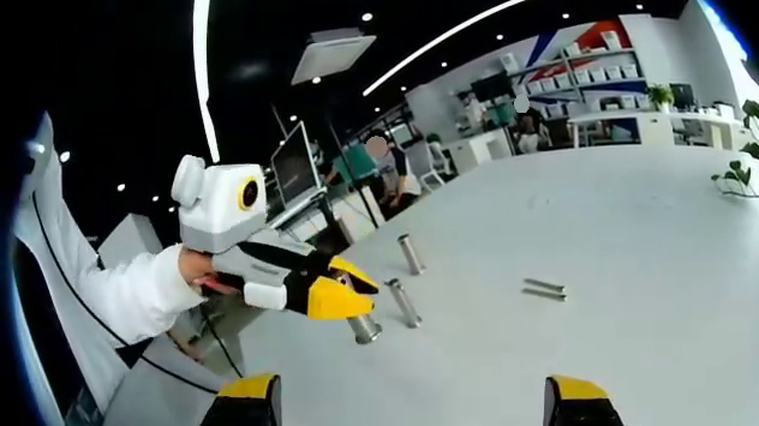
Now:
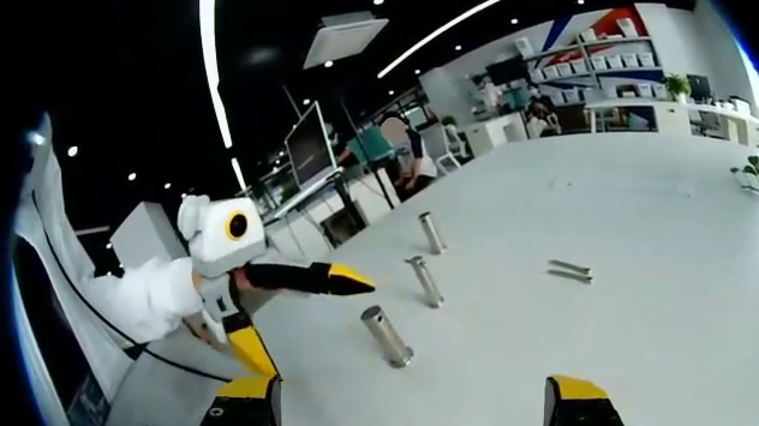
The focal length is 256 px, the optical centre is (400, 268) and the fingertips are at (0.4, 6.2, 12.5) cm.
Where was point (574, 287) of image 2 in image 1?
[549, 305]
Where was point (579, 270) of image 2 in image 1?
[553, 288]
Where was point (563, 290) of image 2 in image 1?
[539, 308]
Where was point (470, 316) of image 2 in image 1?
[447, 336]
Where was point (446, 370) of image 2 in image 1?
[424, 388]
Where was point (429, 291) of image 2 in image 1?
[407, 312]
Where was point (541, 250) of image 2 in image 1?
[518, 268]
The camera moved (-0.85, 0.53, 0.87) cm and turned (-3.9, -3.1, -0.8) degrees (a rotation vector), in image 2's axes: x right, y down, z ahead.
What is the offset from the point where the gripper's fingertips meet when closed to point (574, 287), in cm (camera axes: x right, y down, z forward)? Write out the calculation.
Match in image 1: (549, 305)
Lens distortion: too large to triangulate
Estimated depth ~ 21.0 cm
Right of the camera ~ 17.3 cm
Down from the camera ~ 1.9 cm
From the fingertips = (right, down, depth) - fingertips = (17.3, 1.9, 21.0) - (0.4, 6.2, 12.5) = (16.9, -4.3, 8.5) cm
Between the fingers? no
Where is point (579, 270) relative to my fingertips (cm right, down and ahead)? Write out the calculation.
Match in image 1: (553, 288)
Lens distortion: too large to triangulate
Estimated depth ~ 22.2 cm
Right of the camera ~ 18.9 cm
Down from the camera ~ 0.2 cm
From the fingertips = (right, down, depth) - fingertips = (18.9, 0.2, 22.2) - (0.4, 6.2, 12.5) = (18.5, -6.0, 9.7) cm
Between the fingers? no
